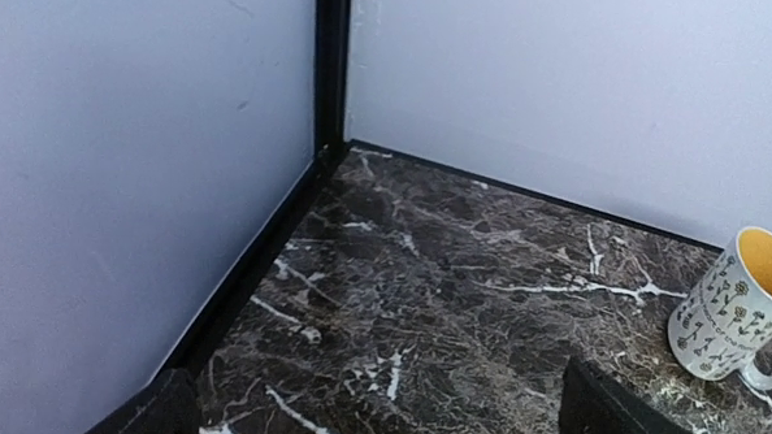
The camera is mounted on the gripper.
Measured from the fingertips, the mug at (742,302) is 31.9 cm away.
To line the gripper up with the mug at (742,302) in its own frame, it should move 27.6 cm right and 10.7 cm down.
